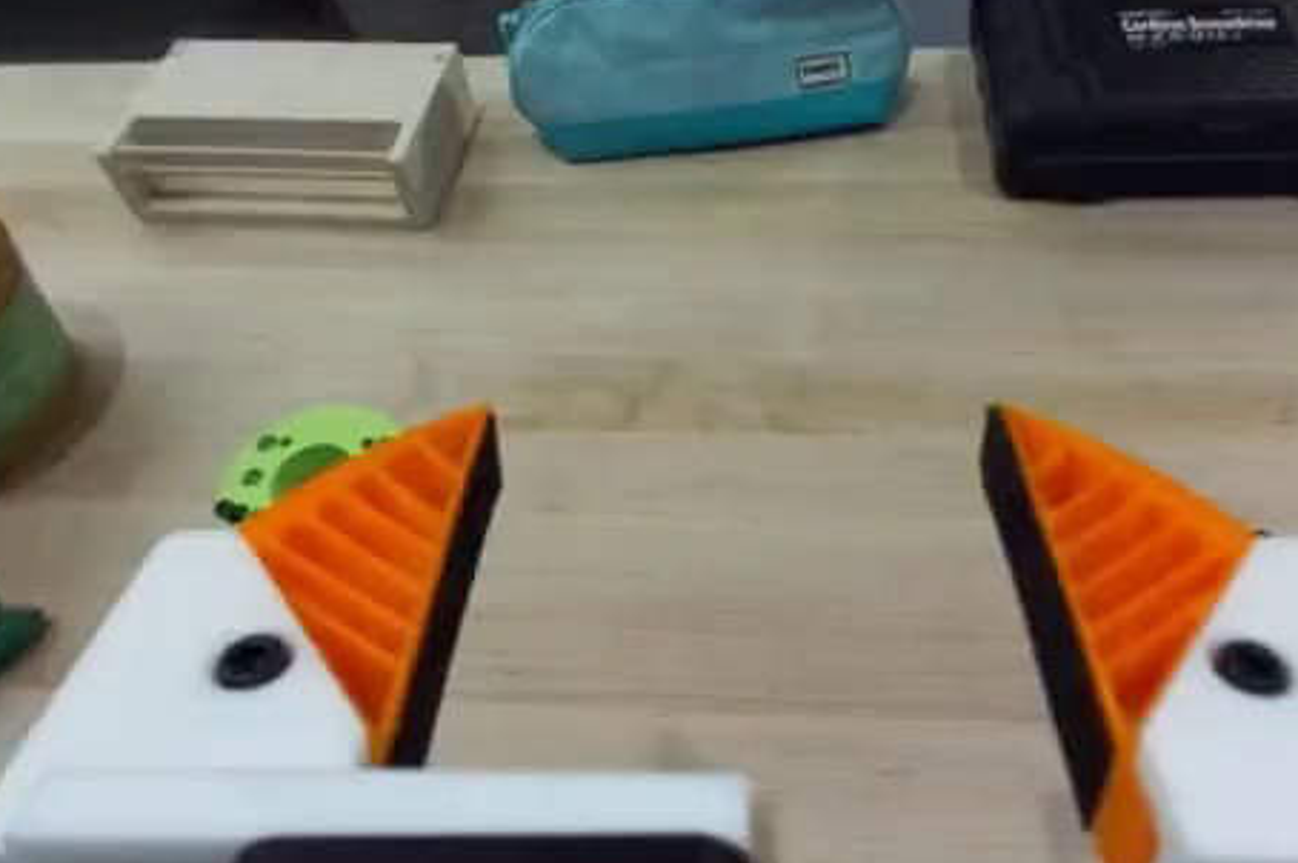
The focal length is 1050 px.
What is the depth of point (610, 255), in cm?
58.3
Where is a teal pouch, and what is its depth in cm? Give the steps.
Location: (736, 47)
Endpoints: (510, 77), (904, 27)
Size in pixels = sqrt((904 - 510)^2 + (77 - 27)^2) = 397 px
Real size: about 23.2 cm
Depth = focal length * real size / size in pixels = 1050 * 23.2 / 397 = 61.4 cm
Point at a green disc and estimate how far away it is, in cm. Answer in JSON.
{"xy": [318, 438], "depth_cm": 48.9}
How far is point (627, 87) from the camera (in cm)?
60.7
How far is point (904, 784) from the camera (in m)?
0.39
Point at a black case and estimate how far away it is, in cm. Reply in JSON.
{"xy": [1176, 87], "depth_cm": 54.9}
